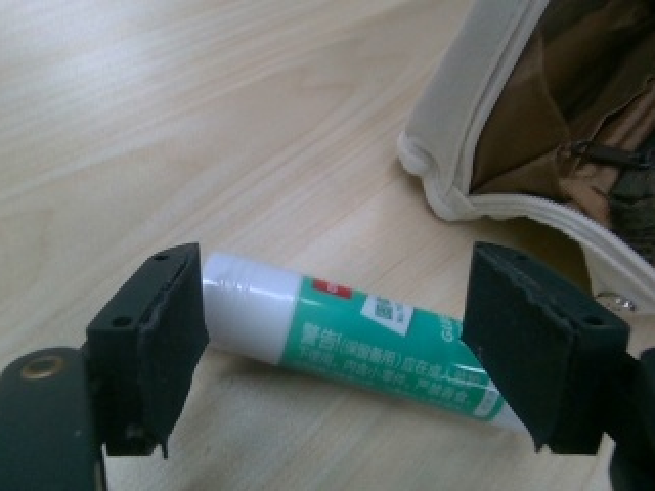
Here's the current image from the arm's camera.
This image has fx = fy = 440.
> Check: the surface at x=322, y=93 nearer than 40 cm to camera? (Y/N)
Y
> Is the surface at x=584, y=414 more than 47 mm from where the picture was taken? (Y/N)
Y
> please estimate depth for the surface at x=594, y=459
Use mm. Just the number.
126
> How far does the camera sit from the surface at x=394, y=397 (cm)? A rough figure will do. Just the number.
13
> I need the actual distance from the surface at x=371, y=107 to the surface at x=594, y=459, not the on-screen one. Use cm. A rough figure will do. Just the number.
15
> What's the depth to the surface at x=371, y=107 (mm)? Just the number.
198
